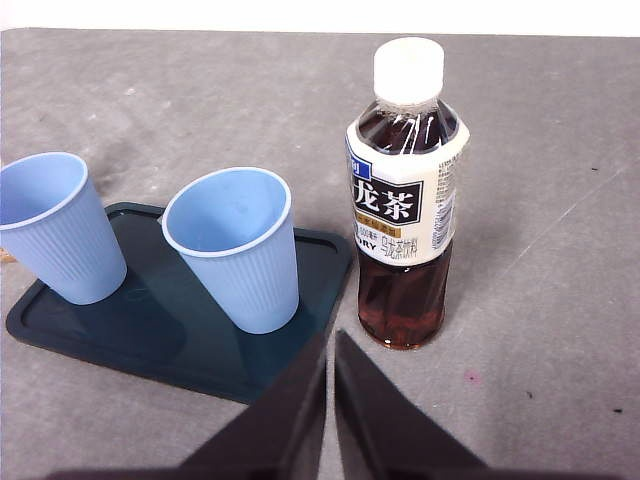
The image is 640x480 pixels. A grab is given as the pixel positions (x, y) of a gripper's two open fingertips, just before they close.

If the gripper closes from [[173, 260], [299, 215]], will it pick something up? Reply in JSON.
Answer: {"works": true}

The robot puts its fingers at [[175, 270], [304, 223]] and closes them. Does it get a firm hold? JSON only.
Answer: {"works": true}

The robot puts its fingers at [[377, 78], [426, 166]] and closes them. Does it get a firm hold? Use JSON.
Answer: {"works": true}

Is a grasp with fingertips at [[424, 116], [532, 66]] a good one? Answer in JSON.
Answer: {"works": false, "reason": "finger_hits_object"}

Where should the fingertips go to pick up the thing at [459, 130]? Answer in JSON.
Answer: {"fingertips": [[334, 95], [474, 148]]}

